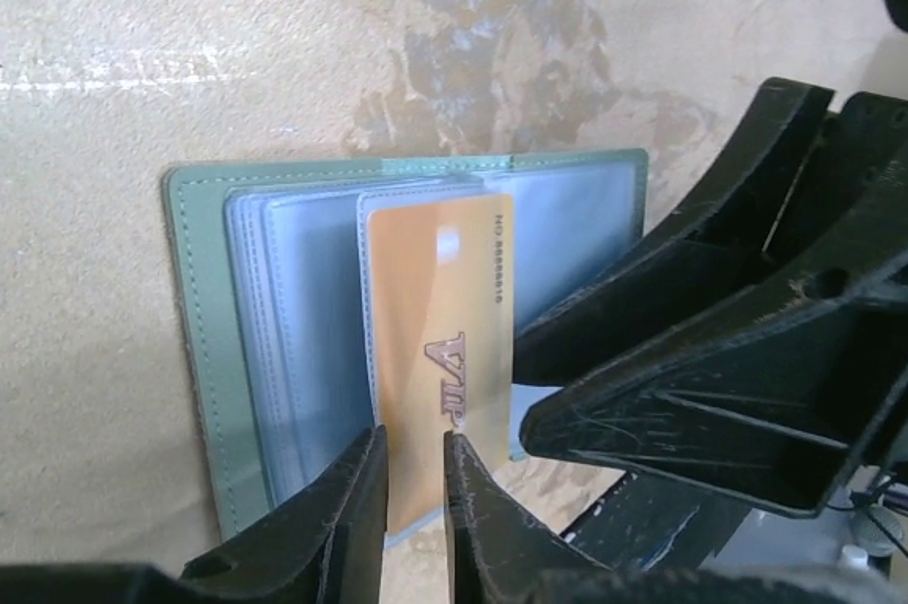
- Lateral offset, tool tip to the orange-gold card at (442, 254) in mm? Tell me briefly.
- 7 mm to the right, approximately.
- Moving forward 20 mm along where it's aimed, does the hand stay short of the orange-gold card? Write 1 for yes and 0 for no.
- 1
